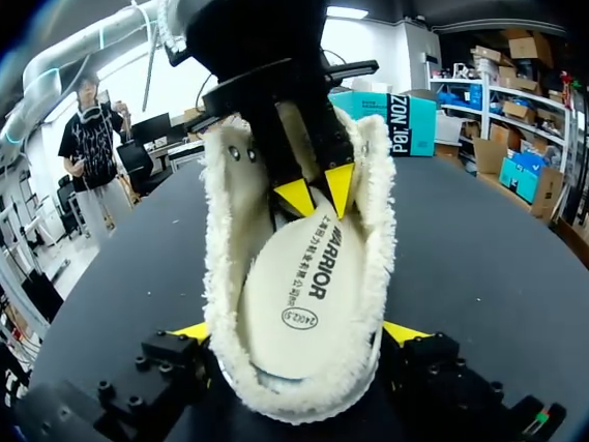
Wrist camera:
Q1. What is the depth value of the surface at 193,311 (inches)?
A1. 5.2 in

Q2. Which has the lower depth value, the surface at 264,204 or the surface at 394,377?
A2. The surface at 394,377

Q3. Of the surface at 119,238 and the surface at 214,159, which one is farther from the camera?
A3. The surface at 119,238

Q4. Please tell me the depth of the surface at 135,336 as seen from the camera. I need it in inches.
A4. 4.3 in

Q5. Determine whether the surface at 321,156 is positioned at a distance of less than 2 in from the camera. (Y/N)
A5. N

